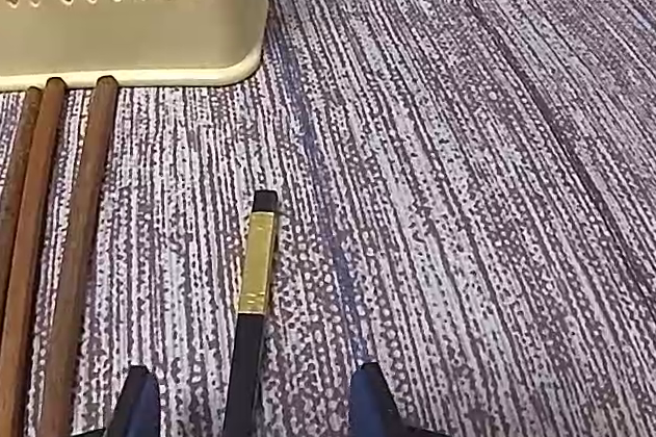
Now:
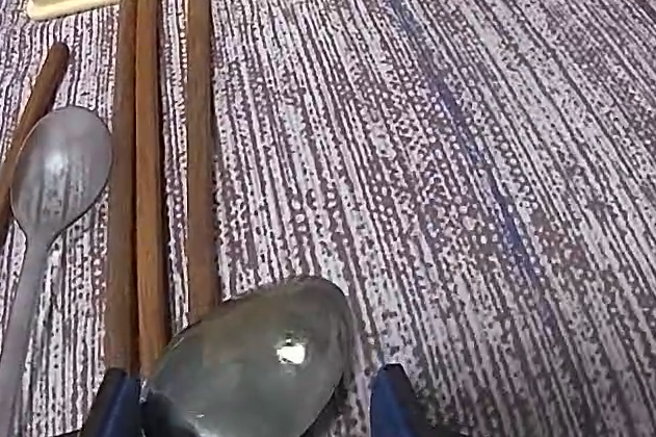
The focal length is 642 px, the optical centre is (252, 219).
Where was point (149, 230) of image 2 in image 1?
[10, 372]
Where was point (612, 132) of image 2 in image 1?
[513, 328]
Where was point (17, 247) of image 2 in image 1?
out of view
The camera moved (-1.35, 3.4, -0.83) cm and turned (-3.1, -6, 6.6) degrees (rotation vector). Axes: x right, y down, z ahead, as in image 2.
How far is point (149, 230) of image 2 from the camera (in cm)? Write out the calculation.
Same point in image 1: (10, 372)
Lens distortion: too large to triangulate
Estimated depth ≈ 16.3 cm
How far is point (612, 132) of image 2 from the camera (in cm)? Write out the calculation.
Same point in image 1: (513, 328)
Lens distortion: too large to triangulate
Estimated depth ≈ 15.1 cm
